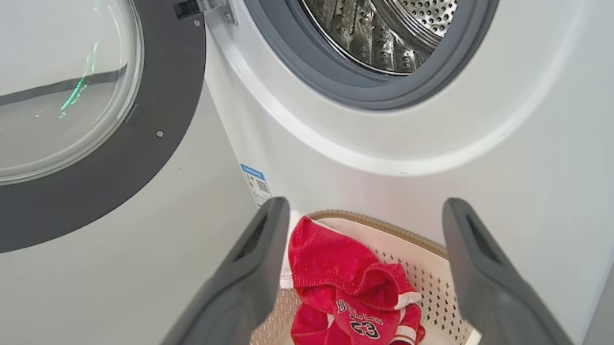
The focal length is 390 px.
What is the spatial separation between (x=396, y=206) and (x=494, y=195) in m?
0.15

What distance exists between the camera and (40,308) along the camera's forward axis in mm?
795

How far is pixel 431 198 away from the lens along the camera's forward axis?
45.3 cm

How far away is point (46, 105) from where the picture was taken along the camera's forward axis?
0.49 metres

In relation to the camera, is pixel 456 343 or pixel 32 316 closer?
pixel 456 343

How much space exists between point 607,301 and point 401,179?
374mm

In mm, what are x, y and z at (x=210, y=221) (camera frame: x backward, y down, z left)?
(-895, 110, 213)

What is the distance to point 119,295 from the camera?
2.538 feet

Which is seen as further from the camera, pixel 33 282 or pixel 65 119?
pixel 33 282

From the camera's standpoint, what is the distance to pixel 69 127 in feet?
1.67

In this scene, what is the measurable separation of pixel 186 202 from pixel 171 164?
210 millimetres

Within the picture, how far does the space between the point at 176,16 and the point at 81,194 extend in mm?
265

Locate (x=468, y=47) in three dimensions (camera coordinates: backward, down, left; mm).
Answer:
(-344, -115, -148)

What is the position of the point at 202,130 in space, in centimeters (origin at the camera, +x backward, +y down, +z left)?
(-128.3, -13.5, 33.1)

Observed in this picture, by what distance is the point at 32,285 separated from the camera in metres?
0.86

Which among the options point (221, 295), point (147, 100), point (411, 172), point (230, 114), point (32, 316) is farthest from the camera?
point (32, 316)

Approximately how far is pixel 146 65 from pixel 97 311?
490 millimetres

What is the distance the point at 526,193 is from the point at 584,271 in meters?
0.10

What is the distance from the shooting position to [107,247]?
908 millimetres

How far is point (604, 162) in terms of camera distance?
29.3cm

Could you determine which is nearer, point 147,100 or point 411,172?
point 411,172

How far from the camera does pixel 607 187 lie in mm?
301

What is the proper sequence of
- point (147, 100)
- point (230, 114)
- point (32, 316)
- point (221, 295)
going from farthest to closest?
1. point (32, 316)
2. point (230, 114)
3. point (147, 100)
4. point (221, 295)
